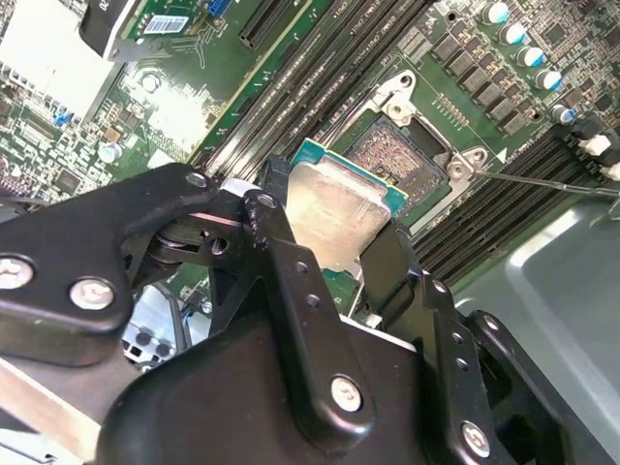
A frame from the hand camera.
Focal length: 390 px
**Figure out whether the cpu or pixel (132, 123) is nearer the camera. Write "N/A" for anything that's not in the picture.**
The cpu.

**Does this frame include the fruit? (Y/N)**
N.

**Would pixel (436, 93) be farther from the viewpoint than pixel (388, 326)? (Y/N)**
Y.

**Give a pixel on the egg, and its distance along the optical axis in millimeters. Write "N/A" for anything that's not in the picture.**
N/A

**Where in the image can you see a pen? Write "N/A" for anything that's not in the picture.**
N/A

